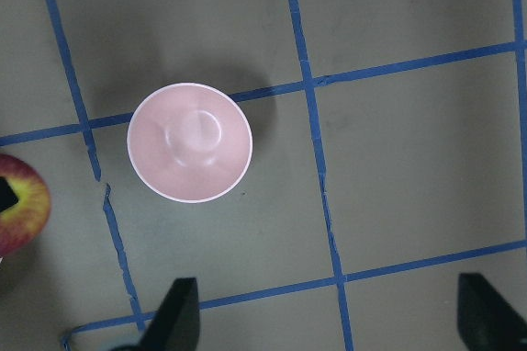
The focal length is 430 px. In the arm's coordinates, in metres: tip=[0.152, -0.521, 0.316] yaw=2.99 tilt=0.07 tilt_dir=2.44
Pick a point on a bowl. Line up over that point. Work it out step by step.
Bowl: at (188, 135)
Spot straight below the gripper: (289, 144)
Error right in the picture ~ -0.109 m
Error up in the picture ~ 0.014 m
Picture right, in the arm's axes = (cos(yaw), sin(yaw)) = (cos(2.99), sin(2.99)) = (-0.989, 0.151)
Picture up, in the arm's axes = (-sin(yaw), cos(yaw)) = (-0.151, -0.989)
Move = error right * picture right + error up * picture up = -0.109 * (-0.989, 0.151) + 0.014 * (-0.151, -0.989) = (0.106, -0.030) m
New position = tip + move = (0.152, -0.521) + (0.106, -0.030) = (0.258, -0.551) m
Distance to move = sqrt(0.106**2 + (-0.030)**2) = 0.110 m
Lined up to begin with (within 0.02 m)? 0.110 >= 0.02, so no
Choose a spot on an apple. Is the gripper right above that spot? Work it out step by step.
Apple: at (23, 192)
Spot straight below the gripper: (289, 144)
Error right in the picture ~ -0.224 m
Error up in the picture ~ -0.013 m
Picture right, in the arm's axes = (cos(yaw), sin(yaw)) = (cos(2.99), sin(2.99)) = (-0.989, 0.151)
Picture up, in the arm's axes = (-sin(yaw), cos(yaw)) = (-0.151, -0.989)
Move = error right * picture right + error up * picture up = -0.224 * (-0.989, 0.151) + (-0.013) * (-0.151, -0.989) = (0.223, -0.021) m
New position = tip + move = (0.152, -0.521) + (0.223, -0.021) = (0.375, -0.542) m
Distance to move = sqrt(0.223**2 + (-0.021)**2) = 0.224 m
Lined up (within 0.02 m)? 0.224 >= 0.02, so no
